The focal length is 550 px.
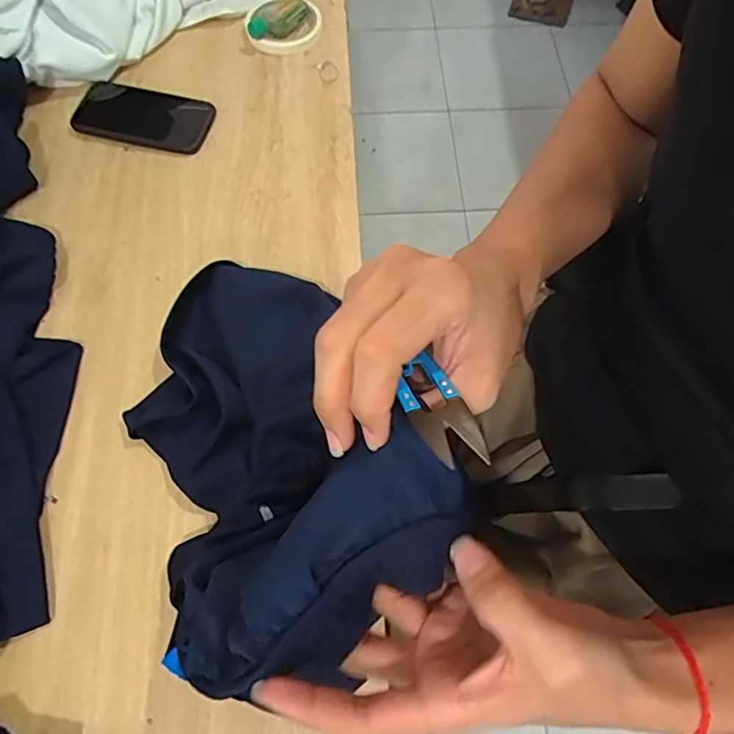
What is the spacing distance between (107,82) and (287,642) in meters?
0.678

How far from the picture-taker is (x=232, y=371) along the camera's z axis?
1.600ft

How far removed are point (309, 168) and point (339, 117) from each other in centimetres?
8.4

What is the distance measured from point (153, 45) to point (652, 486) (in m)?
0.735

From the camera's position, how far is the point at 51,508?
46.2cm

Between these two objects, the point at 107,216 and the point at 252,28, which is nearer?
the point at 107,216

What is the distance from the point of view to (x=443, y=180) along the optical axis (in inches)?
68.42

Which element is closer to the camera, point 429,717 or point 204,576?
point 429,717

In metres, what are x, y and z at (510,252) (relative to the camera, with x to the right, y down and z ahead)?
(0.085, -0.068, 0.328)

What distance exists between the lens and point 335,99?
0.657 m

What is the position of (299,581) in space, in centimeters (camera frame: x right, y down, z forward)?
(-3.2, 10.3, 26.7)

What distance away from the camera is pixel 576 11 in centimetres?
198.8

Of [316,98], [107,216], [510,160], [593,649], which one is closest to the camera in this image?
[593,649]

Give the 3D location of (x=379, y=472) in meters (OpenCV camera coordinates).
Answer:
(0.006, 0.051, 0.266)

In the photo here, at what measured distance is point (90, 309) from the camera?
54.5cm

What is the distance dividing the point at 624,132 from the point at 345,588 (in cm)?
36.0

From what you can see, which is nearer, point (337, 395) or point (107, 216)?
point (337, 395)

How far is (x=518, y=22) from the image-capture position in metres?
2.040

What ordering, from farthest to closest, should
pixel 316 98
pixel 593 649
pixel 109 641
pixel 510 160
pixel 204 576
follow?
pixel 510 160
pixel 316 98
pixel 109 641
pixel 204 576
pixel 593 649

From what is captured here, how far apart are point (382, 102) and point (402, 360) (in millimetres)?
1729

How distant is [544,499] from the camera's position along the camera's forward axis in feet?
1.364

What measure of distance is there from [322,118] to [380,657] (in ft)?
1.859

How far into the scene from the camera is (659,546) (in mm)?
384
